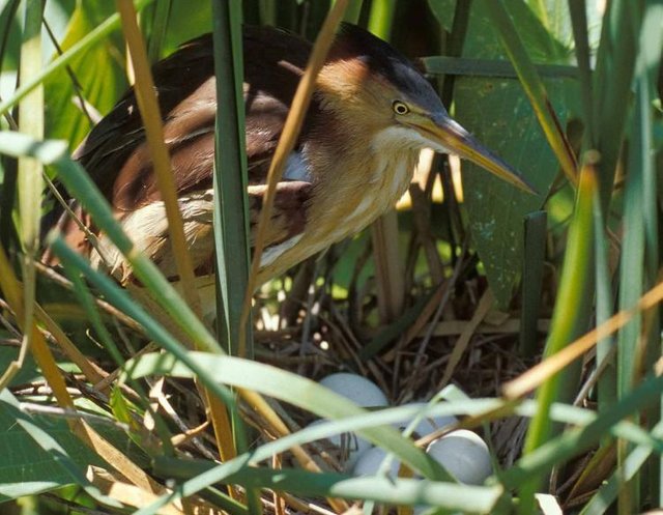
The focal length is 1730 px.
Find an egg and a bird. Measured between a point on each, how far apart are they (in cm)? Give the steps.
Egg: pixel (355, 389), depth ≈ 67.3 cm
Bird: pixel (317, 172), depth ≈ 68.4 cm
Offset in the image plane ≈ 8.6 cm
Depth offset = 68.4 − 67.3 = 1.1 cm
Straight-line distance = √(offset in the image plane² + depth offset²) = √(8.6² + 1.1²) = 8.7 cm
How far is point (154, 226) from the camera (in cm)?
65.5
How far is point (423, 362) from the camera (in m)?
0.725
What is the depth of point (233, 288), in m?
0.526
